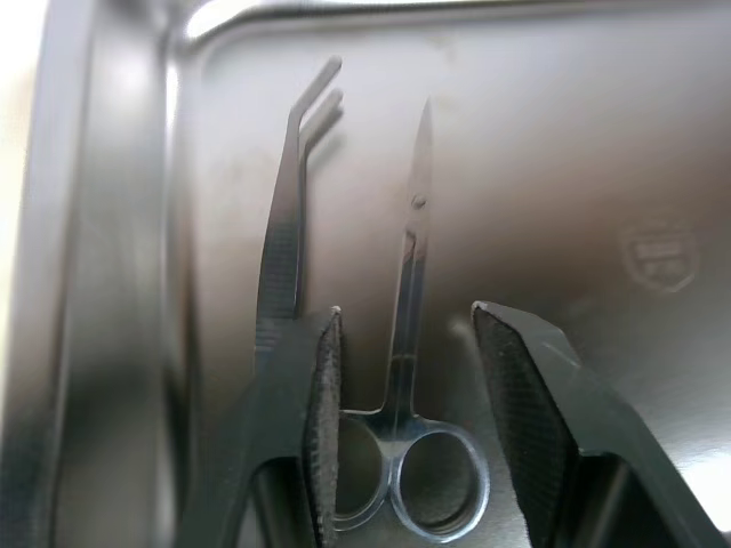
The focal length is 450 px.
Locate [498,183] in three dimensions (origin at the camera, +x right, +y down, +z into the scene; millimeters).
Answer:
(36, -24, 122)

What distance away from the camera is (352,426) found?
0.327ft

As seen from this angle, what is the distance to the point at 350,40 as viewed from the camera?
0.453 feet

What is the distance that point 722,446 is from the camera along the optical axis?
0.103m

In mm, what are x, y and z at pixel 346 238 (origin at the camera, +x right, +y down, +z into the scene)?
(-5, -9, 117)

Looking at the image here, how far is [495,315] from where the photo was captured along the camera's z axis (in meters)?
0.091

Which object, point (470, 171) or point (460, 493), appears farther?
point (470, 171)

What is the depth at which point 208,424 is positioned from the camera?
0.333ft

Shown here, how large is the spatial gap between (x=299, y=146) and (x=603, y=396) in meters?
0.097

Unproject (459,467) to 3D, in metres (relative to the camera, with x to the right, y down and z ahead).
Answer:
(0.021, 0.043, 0.098)

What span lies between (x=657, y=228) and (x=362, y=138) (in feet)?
0.275

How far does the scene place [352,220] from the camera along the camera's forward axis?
119 millimetres

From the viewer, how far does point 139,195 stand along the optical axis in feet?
0.364

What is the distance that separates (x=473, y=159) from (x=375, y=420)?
7.5 cm

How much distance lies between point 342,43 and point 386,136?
0.116 feet

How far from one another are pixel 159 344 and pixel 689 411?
12.7cm

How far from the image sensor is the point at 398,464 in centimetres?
9.8

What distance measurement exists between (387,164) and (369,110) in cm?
1.9

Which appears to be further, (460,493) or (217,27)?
(217,27)

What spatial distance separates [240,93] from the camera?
13.0 cm

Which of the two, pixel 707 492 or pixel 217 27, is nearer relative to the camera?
pixel 707 492
